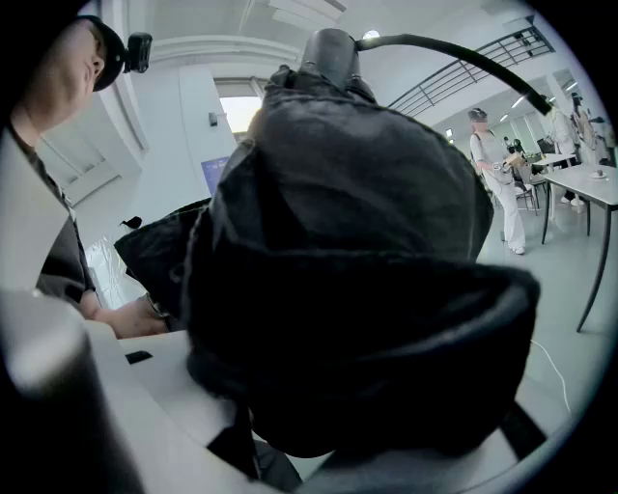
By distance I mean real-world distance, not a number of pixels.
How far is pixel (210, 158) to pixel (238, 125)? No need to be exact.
The distance is about 74 cm.

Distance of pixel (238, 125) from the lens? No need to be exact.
It's 150 cm away.

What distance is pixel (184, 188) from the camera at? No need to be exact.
Maybe 108 cm.

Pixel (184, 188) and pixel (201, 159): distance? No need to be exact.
Close to 36 cm.

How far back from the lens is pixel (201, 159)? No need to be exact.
Close to 116 cm.

